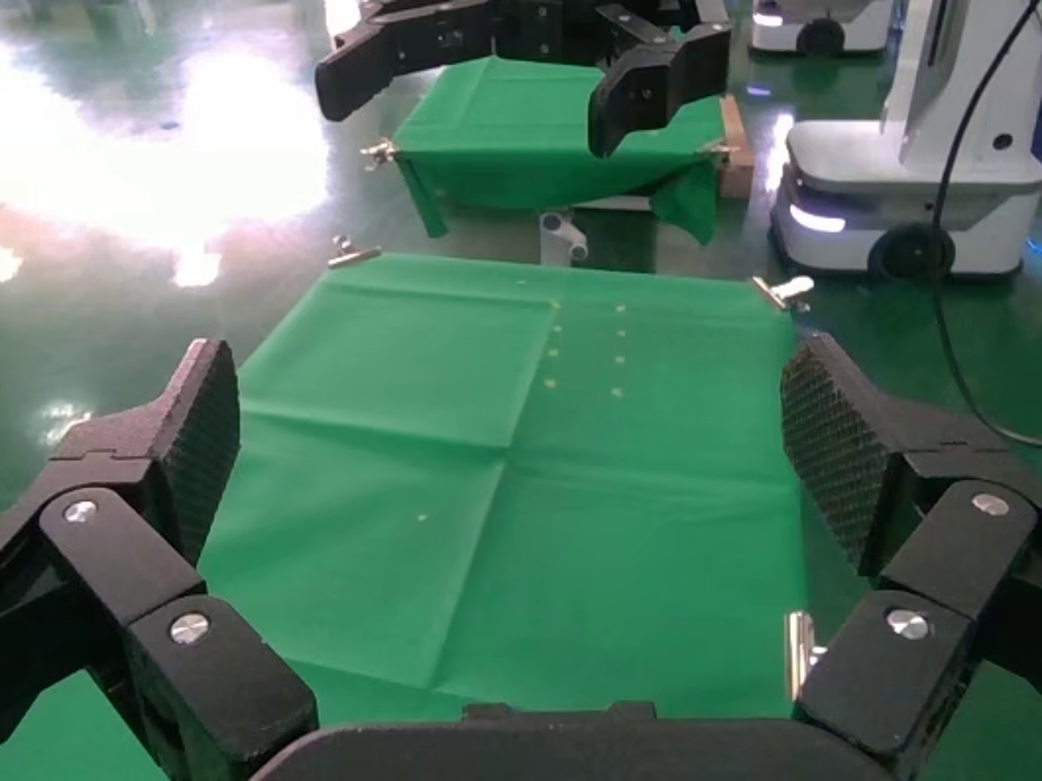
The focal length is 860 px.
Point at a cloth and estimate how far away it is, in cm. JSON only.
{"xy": [490, 140], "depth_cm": 141.4}
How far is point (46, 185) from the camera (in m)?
2.735
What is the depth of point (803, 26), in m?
3.665
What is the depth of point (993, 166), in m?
1.742
